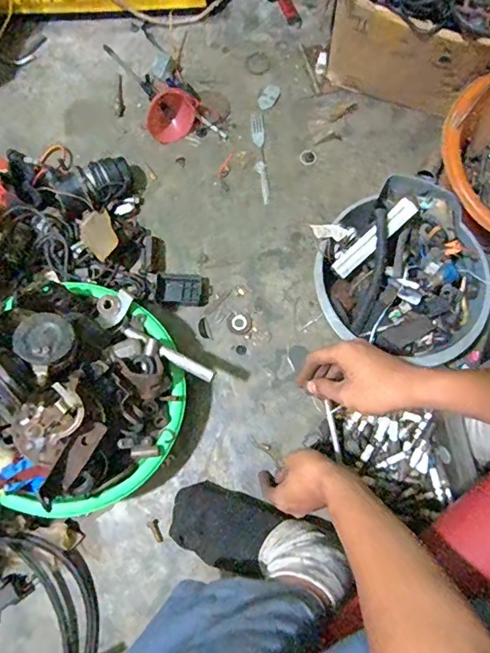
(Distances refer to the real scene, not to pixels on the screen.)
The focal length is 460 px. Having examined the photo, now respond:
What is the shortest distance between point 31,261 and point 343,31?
21.68 inches

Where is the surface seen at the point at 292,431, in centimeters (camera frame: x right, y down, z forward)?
(6.9, 15.2, 67.6)

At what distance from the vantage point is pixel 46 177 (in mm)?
692

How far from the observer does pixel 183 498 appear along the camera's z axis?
0.624 meters

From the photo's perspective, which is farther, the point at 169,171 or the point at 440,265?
the point at 169,171

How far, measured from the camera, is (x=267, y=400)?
2.252ft

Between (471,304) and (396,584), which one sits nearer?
(396,584)

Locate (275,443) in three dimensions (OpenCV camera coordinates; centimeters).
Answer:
(4.4, 16.8, 67.4)

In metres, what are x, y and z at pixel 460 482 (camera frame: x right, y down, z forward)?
(0.294, 0.212, 0.633)

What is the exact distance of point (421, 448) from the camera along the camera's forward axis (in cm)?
63.6

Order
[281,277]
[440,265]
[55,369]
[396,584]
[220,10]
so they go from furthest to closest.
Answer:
[220,10] > [281,277] > [440,265] > [55,369] > [396,584]

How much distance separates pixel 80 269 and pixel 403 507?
569 mm

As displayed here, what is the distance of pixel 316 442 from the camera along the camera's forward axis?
66.9 centimetres

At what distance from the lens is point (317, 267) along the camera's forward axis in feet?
2.008

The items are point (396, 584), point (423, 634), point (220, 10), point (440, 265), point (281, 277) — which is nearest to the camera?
point (423, 634)

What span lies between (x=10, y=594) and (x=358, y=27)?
0.886 meters

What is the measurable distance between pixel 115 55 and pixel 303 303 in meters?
0.544

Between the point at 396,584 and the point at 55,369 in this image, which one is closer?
the point at 396,584

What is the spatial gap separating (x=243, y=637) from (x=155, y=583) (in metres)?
0.278

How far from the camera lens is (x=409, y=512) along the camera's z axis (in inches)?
25.03

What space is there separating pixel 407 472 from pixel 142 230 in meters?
0.525

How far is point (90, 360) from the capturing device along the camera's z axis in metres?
0.531

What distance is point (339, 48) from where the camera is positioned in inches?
27.15
